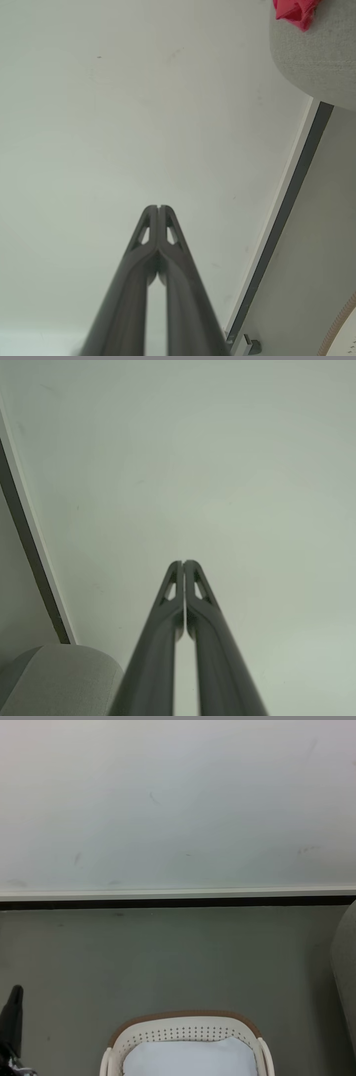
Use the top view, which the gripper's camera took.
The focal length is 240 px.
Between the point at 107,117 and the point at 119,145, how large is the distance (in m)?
0.050

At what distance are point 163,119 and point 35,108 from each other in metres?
0.207

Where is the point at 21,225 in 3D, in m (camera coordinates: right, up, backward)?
(-0.290, -0.088, -0.423)

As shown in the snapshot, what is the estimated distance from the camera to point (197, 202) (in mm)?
503

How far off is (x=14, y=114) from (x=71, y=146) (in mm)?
100

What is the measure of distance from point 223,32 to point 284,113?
21.2cm

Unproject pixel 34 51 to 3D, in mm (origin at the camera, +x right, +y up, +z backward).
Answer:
(-213, 189, -338)

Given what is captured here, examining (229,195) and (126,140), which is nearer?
(126,140)

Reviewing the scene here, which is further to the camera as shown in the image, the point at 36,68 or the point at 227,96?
the point at 227,96

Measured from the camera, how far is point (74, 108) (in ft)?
1.238

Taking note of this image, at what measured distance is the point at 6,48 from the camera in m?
0.329

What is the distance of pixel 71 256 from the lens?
467 mm

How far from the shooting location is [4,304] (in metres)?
0.473

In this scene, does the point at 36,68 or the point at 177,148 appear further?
the point at 177,148

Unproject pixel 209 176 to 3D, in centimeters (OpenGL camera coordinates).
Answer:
(6.0, 0.3, -47.7)

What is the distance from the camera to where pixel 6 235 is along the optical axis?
422 millimetres

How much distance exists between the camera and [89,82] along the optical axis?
36.9 cm

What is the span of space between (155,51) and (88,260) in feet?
1.383

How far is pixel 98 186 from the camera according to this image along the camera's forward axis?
430mm

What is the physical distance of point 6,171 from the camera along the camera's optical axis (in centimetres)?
38.6

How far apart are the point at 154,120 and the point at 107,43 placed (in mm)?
137
